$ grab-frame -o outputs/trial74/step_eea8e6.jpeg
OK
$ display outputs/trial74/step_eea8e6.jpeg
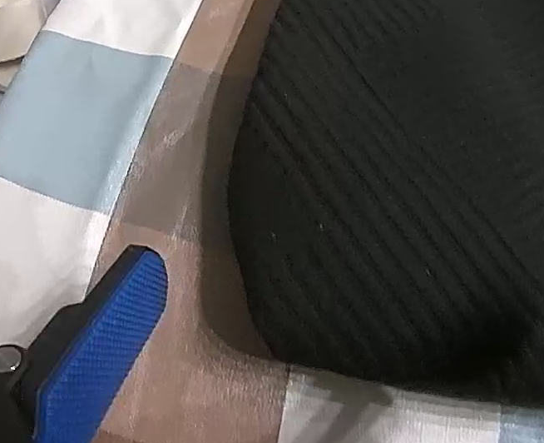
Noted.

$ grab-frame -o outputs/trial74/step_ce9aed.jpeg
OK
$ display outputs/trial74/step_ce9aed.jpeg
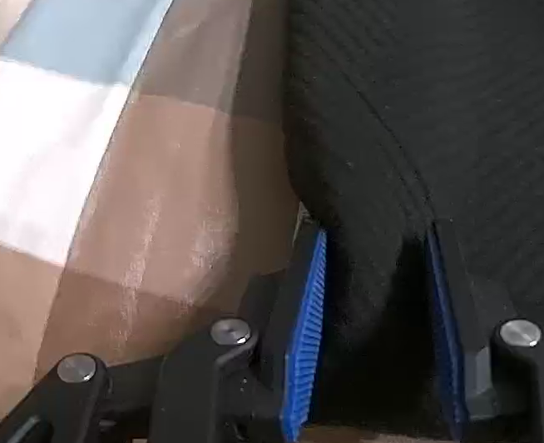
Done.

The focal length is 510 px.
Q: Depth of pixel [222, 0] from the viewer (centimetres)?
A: 21.5 centimeters.
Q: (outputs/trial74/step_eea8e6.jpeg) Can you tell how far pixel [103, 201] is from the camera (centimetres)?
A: 18.8 centimeters.
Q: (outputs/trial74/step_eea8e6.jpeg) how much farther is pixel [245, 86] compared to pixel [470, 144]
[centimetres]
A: 3.3 centimeters.
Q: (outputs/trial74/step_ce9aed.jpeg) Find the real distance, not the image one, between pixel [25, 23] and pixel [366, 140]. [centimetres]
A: 16.8 centimeters.
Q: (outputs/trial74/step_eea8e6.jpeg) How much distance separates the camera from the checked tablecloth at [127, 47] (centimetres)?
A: 21.2 centimeters.
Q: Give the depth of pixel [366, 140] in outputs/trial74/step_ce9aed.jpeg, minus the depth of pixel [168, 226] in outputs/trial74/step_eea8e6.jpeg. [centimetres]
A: -3.7 centimeters.
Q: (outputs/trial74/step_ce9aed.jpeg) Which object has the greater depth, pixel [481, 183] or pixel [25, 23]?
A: Pixel [25, 23].
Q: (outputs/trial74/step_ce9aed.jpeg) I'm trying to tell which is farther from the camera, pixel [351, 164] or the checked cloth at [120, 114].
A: The checked cloth at [120, 114].
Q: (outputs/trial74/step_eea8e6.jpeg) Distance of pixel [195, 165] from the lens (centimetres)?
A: 19.4 centimeters.
